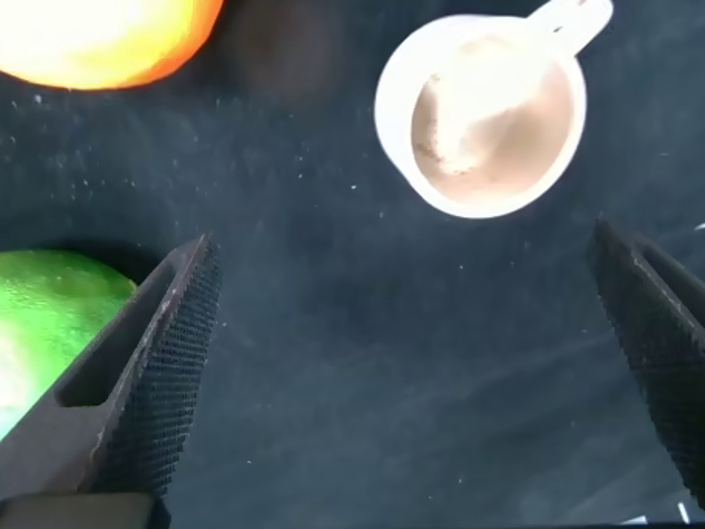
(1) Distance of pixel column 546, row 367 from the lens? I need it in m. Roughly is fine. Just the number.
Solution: 0.23
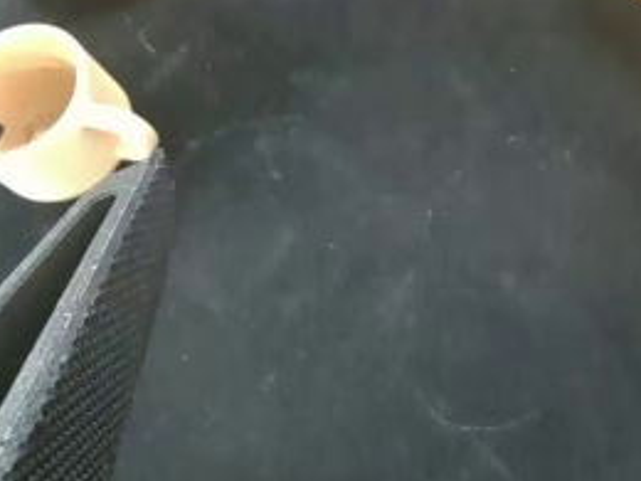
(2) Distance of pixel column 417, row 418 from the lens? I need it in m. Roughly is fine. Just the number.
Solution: 0.24
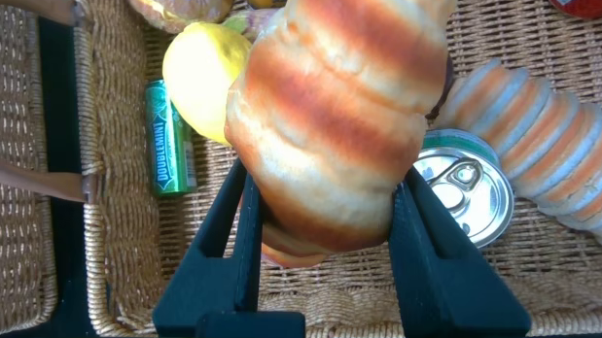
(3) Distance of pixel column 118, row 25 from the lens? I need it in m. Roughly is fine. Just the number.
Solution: 0.21
